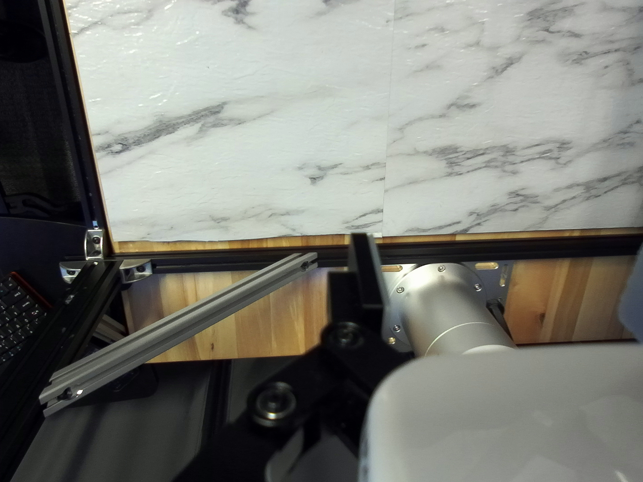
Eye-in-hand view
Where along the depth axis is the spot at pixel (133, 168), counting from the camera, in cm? 49.2 centimeters
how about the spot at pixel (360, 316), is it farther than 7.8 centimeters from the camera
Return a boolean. true
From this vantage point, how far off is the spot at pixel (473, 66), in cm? 48.4 centimeters
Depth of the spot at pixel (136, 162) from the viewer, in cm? 49.0 centimeters
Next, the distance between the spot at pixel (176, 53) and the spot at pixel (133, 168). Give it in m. 0.127 meters
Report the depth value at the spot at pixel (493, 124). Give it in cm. 51.2 centimeters
